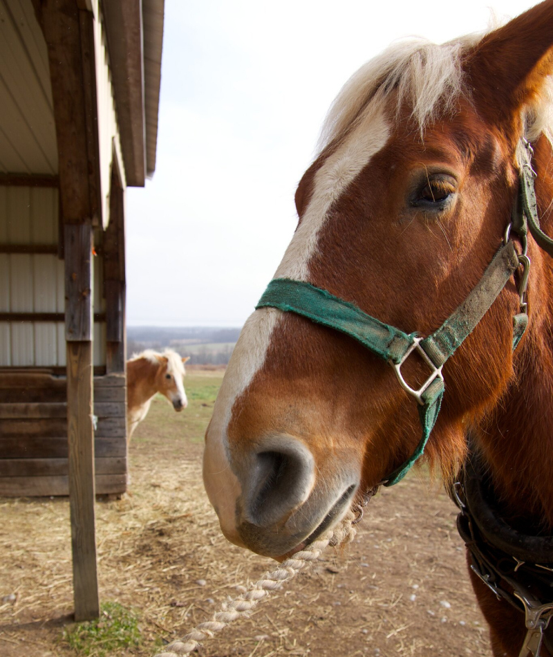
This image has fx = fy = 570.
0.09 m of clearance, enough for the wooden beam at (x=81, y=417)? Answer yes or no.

No.

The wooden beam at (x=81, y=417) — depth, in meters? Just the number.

2.67

